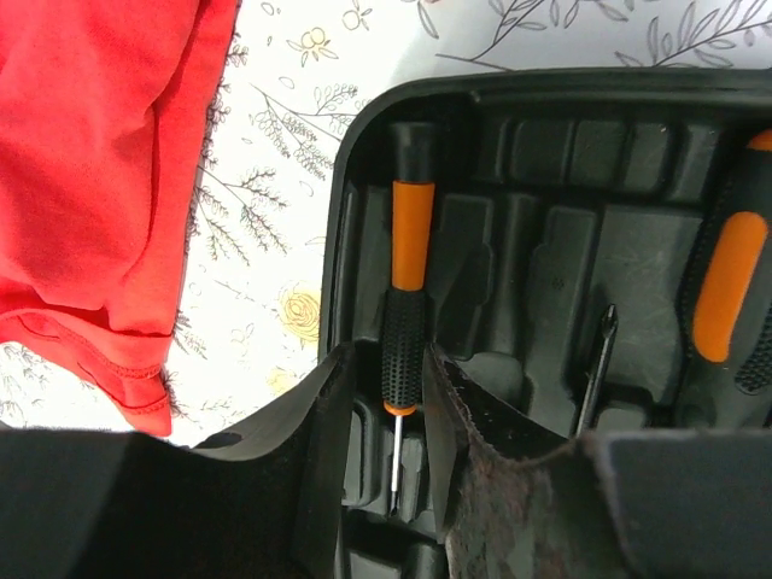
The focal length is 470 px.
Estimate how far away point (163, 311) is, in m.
0.21
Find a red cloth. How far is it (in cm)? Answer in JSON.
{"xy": [109, 83], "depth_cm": 14.4}
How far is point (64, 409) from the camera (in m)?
0.27
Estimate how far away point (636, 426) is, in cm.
13.8
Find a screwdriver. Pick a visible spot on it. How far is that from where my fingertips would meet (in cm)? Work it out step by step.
Where the fingertips would meet: pixel (388, 354), depth ≈ 14.9 cm
Screwdriver: pixel (411, 187), depth ≈ 12.8 cm
Forward = object depth − fingertip depth = 12.8 − 14.9 = -2.1 cm
Right of the fingertips ≈ 0.7 cm
Down from the fingertips ≈ -4.8 cm
Total distance = √(forward² + right² + down²) = √((-2.1)² + 0.7² + (-4.8)²) = 5.3 cm
